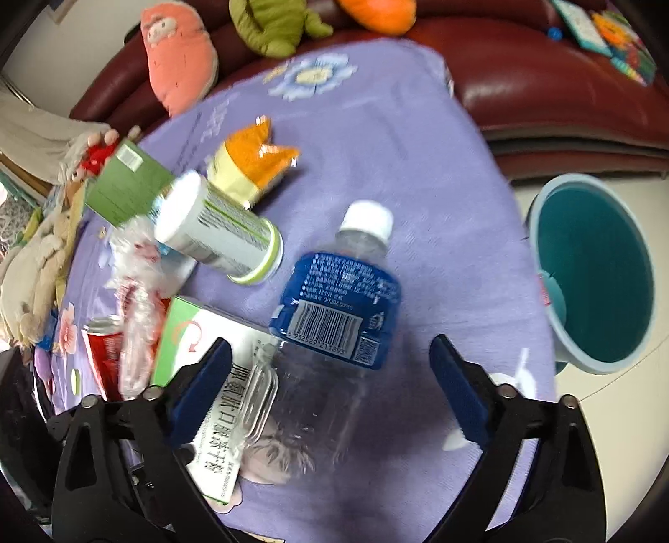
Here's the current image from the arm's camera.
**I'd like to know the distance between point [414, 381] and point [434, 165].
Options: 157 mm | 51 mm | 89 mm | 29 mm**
157 mm

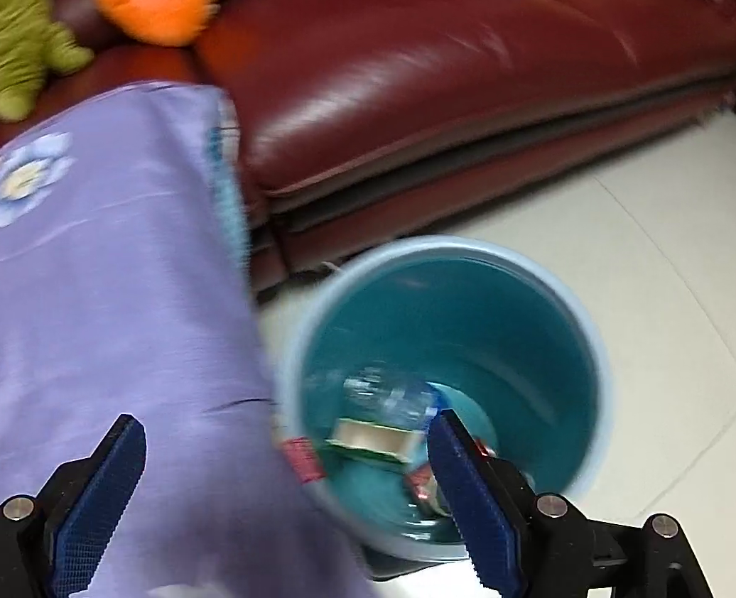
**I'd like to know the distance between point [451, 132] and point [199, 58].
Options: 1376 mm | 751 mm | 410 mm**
410 mm

